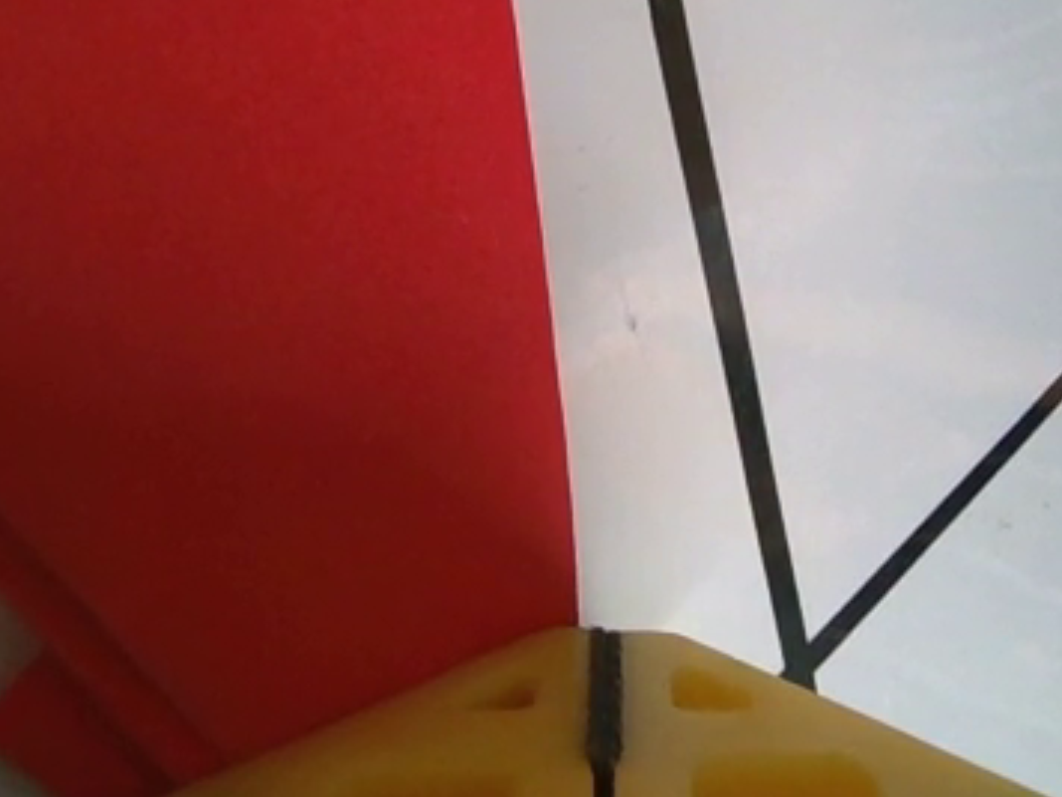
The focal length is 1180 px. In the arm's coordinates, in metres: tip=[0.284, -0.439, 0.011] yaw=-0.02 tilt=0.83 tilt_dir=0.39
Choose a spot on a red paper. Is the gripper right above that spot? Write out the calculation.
Red paper: at (76, 7)
Spot straight below the gripper: (586, 682)
Error right in the picture ≈ -0.038 m
Error up in the picture ≈ 0.052 m
Picture right, in the arm's axes = (cos(yaw), sin(yaw)) = (cos(-0.02), sin(-0.02)) = (1.000, -0.020)
Picture up, in the arm's axes = (-sin(yaw), cos(yaw)) = (0.020, 1.000)
Move = error right × picture right + error up × picture up = -0.038 × (1.000, -0.020) + 0.052 × (0.020, 1.000) = (-0.037, 0.053) m
Goal = tip + move = (0.284, -0.439) + (-0.037, 0.053) = (0.247, -0.386) m
Length of the move = √((-0.037)² + 0.053²) = 0.065 m
Lined up (within 0.02 m)? 0.065 ≥ 0.02, so no
